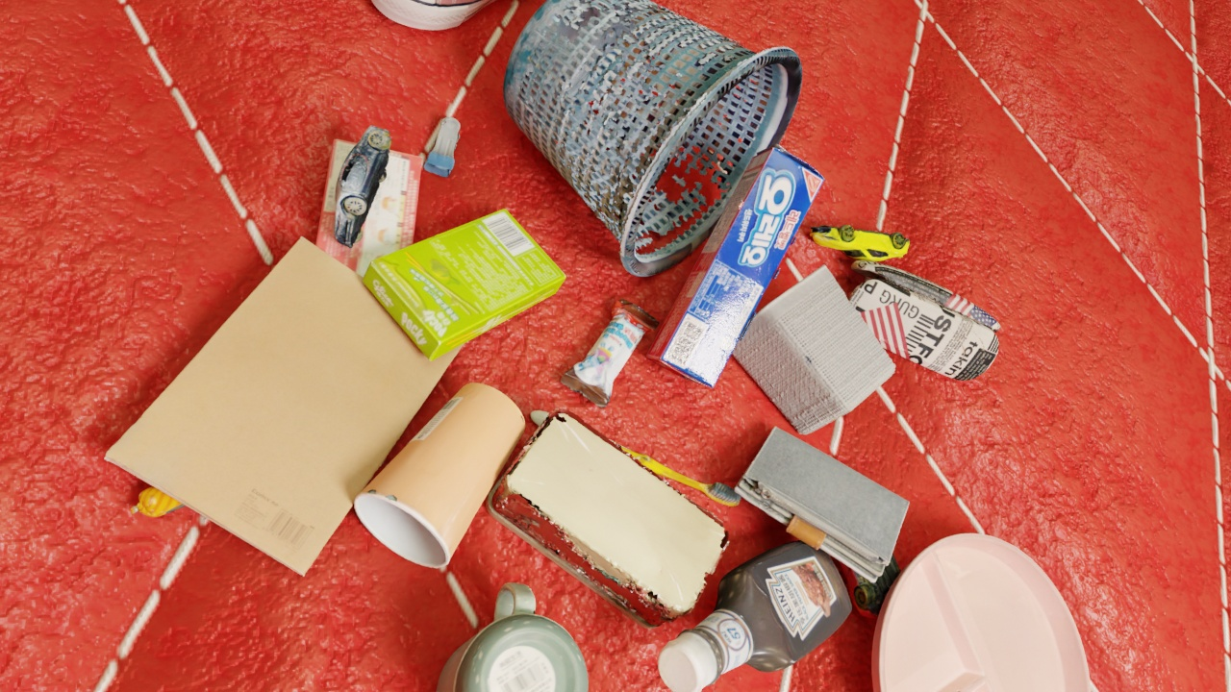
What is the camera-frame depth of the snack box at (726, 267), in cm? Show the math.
Edge pixels: (795, 156), (678, 373)
Actual size across the view ≈ 21.1 cm
Size in pixels = sqrt((795 - 678)^2 + (373 - 156)^2) = 247 px
Focal length ≈ 880 px
Distance from the camera = focal length * actual size / size in pixels = 880 * 21.1 / 247 = 75.2 cm
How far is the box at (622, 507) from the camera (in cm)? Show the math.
Edge pixels: (516, 454), (701, 591)
Actual size across the view ≈ 17.2 cm
Size in pixels = sqrt((701 - 516)^2 + (591 - 454)^2) = 230 px
Distance from the camera = focal length * actual size / size in pixels = 880 * 17.2 / 230 = 65.8 cm
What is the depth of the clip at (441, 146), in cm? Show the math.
Edge pixels: (454, 118), (435, 174)
Actual size across the view ≈ 5.4 cm
Size in pixels = sqrt((454 - 435)^2 + (174 - 118)^2) = 59 px
Distance from the camera = focal length * actual size / size in pixels = 880 * 5.4 / 59 = 80.5 cm
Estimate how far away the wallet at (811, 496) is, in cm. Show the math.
Edge pixels: (754, 457), (895, 546)
Actual size across the view ≈ 13.7 cm
Size in pixels = sqrt((895 - 754)^2 + (546 - 457)^2) = 167 px
Distance from the camera = focal length * actual size / size in pixels = 880 * 13.7 / 167 = 72.2 cm
